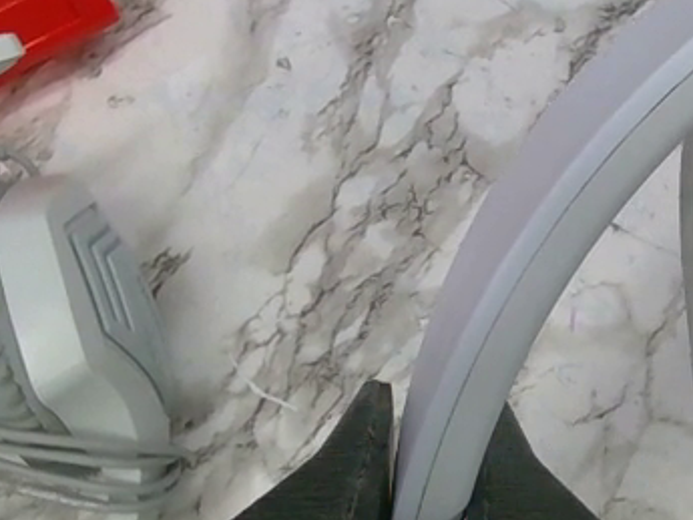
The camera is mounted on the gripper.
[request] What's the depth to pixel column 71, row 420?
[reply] Roughly 32.6 centimetres.
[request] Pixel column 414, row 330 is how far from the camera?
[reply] Somewhere near 40.1 centimetres.
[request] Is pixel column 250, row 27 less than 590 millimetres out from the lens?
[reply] Yes.
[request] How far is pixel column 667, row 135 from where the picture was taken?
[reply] 8.2 centimetres from the camera.
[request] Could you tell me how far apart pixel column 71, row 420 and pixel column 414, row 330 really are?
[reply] About 15.1 centimetres apart.
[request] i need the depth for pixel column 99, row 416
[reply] Around 32.8 centimetres.
